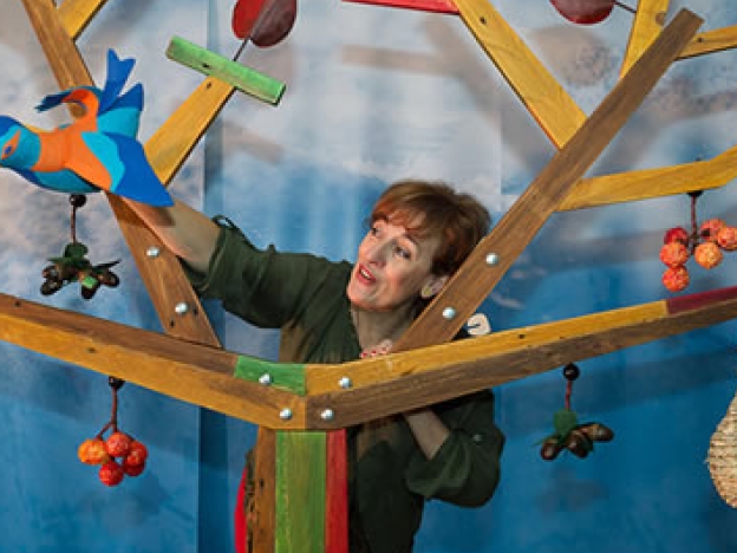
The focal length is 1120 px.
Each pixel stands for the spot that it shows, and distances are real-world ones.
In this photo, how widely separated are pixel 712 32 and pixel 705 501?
1.14 meters

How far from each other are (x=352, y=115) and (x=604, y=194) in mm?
853

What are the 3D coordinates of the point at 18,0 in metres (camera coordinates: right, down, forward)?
(-0.68, -0.54, 2.18)

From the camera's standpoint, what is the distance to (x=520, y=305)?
90.5 inches

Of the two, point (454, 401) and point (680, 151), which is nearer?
point (454, 401)

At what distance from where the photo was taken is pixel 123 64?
1302mm

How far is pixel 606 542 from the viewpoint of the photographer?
2.31m

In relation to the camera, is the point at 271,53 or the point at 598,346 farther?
the point at 271,53

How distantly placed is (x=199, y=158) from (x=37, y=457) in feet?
2.17

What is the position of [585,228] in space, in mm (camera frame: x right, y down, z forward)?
(449, -99, 2335)

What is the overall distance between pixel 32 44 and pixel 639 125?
4.05ft

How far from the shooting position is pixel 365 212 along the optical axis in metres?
2.25

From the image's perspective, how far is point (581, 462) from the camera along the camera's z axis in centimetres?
231

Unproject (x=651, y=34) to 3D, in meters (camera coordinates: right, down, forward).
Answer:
(0.39, -0.33, 1.56)

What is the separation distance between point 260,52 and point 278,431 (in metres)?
1.03

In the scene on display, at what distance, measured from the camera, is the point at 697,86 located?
2.35 m

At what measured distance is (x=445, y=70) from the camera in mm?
2305

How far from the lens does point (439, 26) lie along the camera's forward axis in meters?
2.32

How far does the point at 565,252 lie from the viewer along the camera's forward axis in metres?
2.33

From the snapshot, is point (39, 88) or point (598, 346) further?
point (39, 88)

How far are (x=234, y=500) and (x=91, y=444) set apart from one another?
0.66m
